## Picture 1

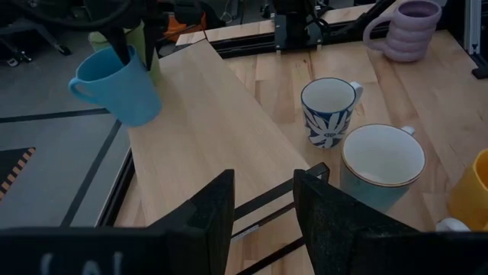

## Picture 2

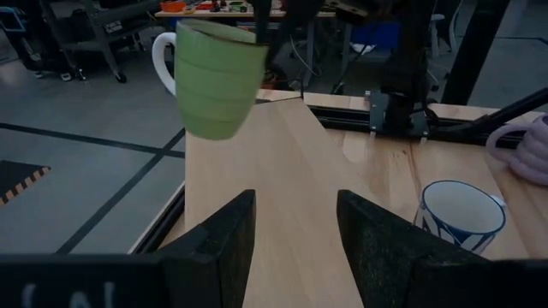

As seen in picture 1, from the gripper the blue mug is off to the left.
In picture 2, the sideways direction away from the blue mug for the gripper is left.
